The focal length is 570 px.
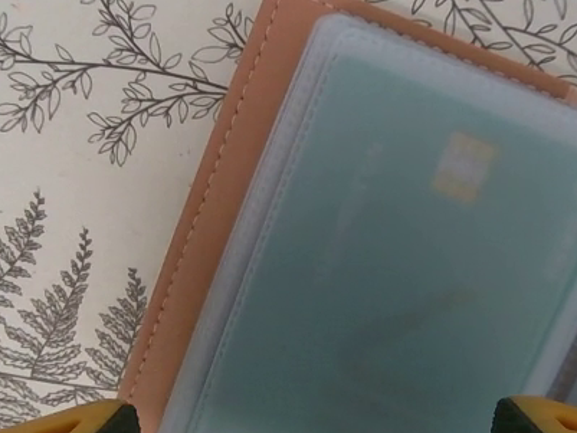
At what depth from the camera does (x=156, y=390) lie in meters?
0.12

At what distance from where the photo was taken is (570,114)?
0.314 ft

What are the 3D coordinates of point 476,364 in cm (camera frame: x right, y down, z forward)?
(3.5, 2.7, 10.3)

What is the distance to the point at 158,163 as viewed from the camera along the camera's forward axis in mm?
117

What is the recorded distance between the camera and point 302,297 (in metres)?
0.10

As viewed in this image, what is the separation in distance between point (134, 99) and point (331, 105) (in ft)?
0.14

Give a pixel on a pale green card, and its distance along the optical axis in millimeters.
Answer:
[428, 294], 102 millimeters

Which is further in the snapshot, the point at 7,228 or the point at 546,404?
the point at 7,228

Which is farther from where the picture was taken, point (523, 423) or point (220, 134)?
point (220, 134)

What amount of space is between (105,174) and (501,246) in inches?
3.12

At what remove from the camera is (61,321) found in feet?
0.41

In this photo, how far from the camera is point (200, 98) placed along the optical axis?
11.4 centimetres

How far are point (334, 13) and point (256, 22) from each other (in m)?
0.01

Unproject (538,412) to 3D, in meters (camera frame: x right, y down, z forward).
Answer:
(0.037, 0.029, 0.081)

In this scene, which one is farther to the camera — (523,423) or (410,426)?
(410,426)

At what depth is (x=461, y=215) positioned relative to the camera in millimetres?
99

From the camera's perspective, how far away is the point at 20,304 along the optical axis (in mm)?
125

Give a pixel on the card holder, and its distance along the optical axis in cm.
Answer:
(212, 193), 11.2 cm
